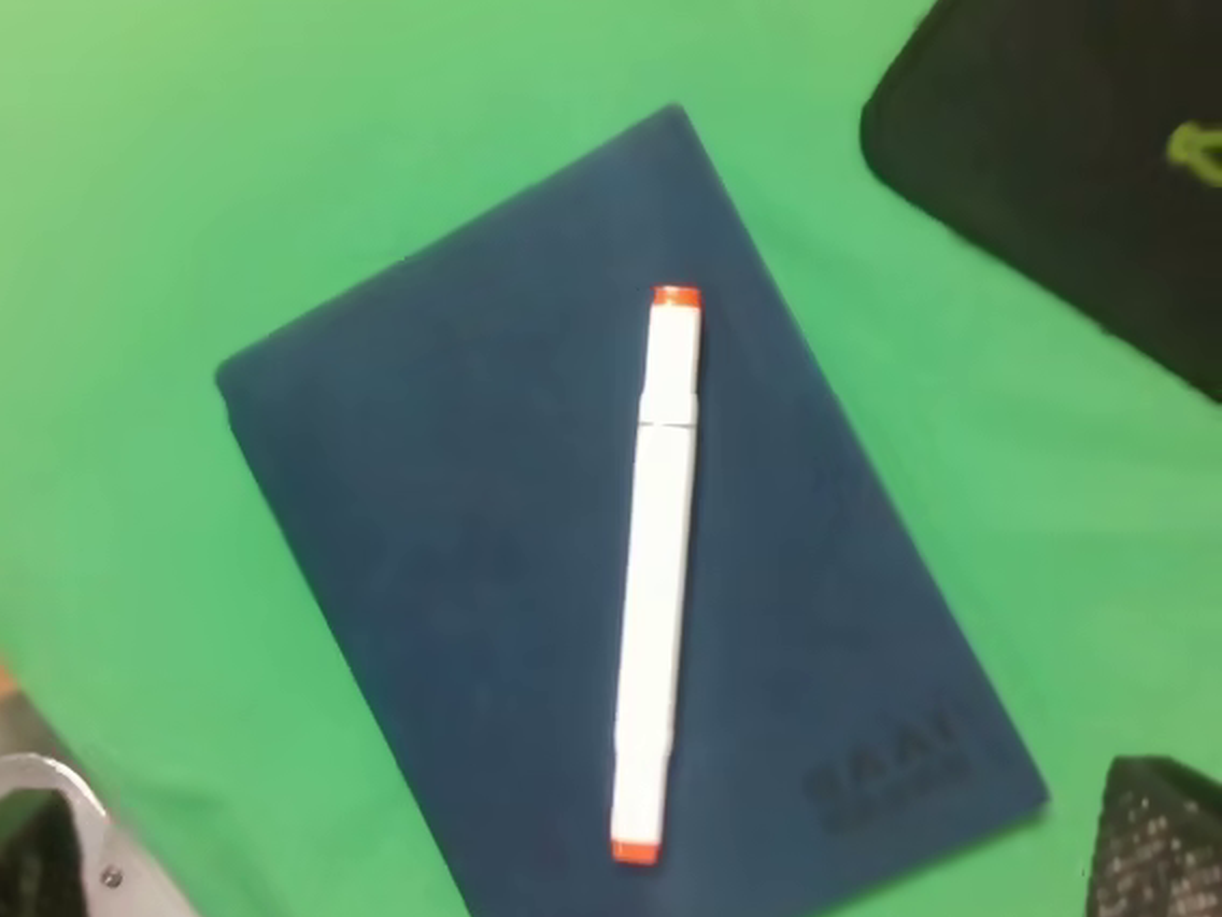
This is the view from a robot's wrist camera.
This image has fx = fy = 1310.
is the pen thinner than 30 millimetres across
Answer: yes
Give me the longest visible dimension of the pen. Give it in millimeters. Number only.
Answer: 164
